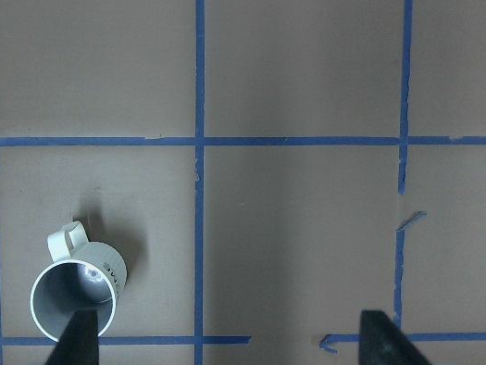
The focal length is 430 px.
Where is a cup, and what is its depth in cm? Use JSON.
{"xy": [85, 278], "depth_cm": 50.6}
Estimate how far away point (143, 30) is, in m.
0.49
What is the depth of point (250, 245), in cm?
51.0
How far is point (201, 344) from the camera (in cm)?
51.6
